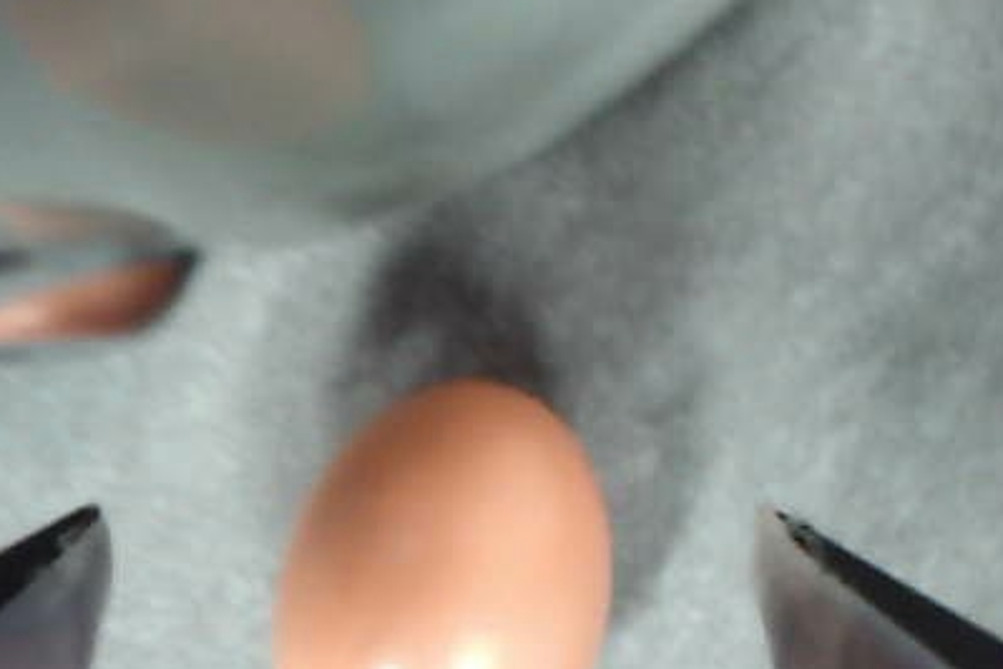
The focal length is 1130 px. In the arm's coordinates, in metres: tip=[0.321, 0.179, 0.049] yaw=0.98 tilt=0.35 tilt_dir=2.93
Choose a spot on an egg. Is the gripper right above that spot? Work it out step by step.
Egg: pixel (446, 599)
Going straight down, the gripper lands at: (452, 534)
Error right in the picture ≈ -0.001 m
Error up in the picture ≈ -0.008 m
Picture right, in the arm's axes = (cos(yaw), sin(yaw)) = (cos(0.98), sin(0.98)) = (0.557, 0.830)
Picture up, in the arm's axes = (-sin(yaw), cos(yaw)) = (-0.830, 0.557)
Move = error right * picture right + error up * picture up = -0.001 * (0.557, 0.830) + (-0.008) * (-0.830, 0.557) = (0.006, -0.005) m
Target = tip + move = (0.321, 0.179) + (0.006, -0.005) = (0.327, 0.174) m
Distance to move = sqrt(0.006^2 + (-0.005)^2) = 0.008 m
Lined up (within 0.02 m)? 0.008 < 0.02, so yes
